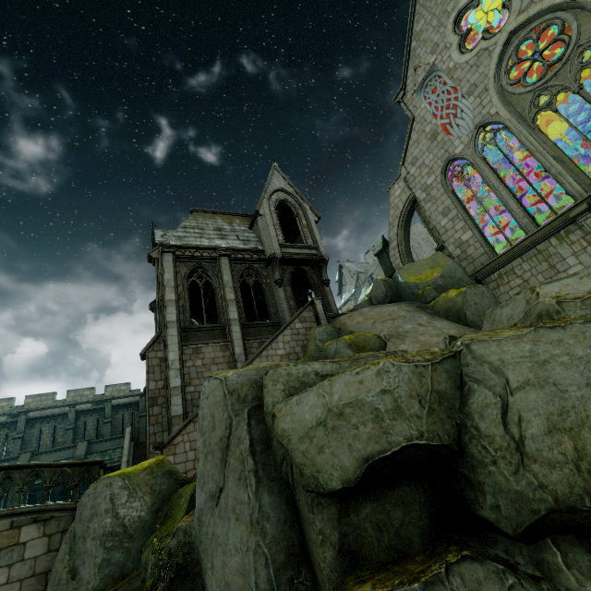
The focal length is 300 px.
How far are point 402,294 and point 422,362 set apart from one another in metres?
14.3

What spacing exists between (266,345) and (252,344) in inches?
103

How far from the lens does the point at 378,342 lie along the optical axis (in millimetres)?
11789

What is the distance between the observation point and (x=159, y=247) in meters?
17.6

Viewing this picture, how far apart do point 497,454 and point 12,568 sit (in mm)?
12136

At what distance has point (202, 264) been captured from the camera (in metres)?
18.8

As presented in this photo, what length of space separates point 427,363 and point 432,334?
8.57m

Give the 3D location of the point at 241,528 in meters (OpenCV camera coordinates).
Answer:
(-0.87, 3.76, 4.76)

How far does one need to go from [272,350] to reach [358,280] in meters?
46.0

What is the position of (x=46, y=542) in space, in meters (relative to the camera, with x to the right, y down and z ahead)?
(-7.01, 6.96, 8.33)

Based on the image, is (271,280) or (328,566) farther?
(271,280)

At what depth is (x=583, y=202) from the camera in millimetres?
12023

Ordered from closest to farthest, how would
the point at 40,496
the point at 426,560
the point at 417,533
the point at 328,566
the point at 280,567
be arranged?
1. the point at 426,560
2. the point at 417,533
3. the point at 328,566
4. the point at 280,567
5. the point at 40,496

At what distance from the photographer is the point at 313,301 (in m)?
16.8

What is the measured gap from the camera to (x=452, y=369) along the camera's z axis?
3.55 meters

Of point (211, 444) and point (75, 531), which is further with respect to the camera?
point (75, 531)

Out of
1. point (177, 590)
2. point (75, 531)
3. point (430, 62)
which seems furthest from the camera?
point (430, 62)

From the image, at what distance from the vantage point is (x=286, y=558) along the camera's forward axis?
452 cm

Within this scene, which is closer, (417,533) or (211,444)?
(417,533)

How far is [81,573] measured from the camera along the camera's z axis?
22.1 ft

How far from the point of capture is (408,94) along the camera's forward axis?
20531 mm

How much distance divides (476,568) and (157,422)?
13.5m

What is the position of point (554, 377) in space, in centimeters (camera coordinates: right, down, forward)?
(286, 90, 326)
